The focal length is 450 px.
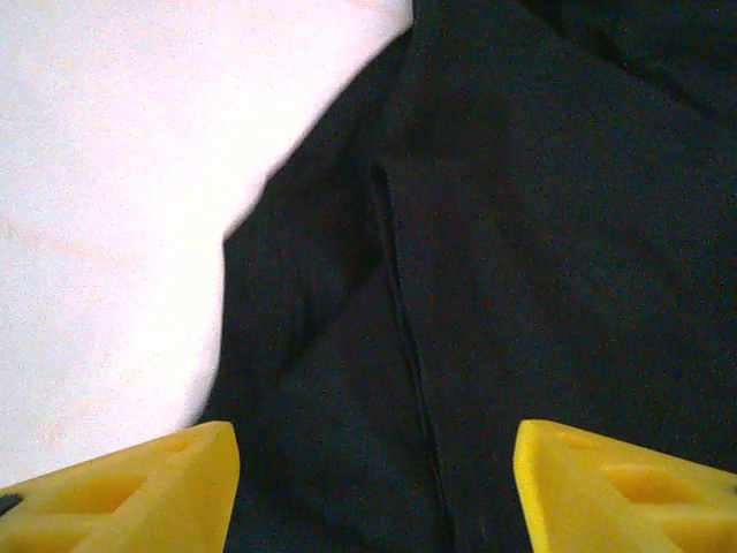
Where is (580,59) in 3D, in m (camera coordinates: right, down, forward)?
(0.109, -0.111, 0.231)

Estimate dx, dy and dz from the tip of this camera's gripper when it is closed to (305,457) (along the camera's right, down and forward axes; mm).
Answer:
(-27, 37, 85)

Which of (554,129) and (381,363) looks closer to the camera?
(381,363)

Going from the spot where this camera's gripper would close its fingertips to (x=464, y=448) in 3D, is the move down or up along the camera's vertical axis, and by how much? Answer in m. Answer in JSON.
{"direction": "down", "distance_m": 0.038}

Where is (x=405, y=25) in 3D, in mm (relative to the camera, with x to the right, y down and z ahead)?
(18, -123, 222)

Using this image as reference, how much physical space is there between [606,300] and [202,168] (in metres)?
0.197

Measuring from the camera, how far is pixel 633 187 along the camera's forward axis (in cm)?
23.0

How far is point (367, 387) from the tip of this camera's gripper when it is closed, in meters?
0.095

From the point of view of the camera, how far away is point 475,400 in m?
0.196

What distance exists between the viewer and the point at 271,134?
0.651 ft

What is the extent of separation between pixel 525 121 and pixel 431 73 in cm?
5.3

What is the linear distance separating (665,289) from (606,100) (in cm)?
10.2

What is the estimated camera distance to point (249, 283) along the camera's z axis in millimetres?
185

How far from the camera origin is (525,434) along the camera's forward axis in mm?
88

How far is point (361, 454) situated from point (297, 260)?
0.083m

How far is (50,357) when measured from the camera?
0.547ft

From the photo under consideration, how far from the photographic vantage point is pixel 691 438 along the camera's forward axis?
0.221 m

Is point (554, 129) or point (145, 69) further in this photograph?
point (554, 129)

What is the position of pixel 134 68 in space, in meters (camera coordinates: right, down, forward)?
(-0.099, -0.087, 0.189)

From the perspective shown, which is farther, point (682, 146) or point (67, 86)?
point (682, 146)

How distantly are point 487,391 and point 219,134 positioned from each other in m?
0.161

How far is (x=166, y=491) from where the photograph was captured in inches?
2.57

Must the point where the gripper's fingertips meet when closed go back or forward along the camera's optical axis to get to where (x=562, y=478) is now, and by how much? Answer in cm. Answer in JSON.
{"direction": "back", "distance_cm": 2.2}

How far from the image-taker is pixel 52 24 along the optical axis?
0.184 meters
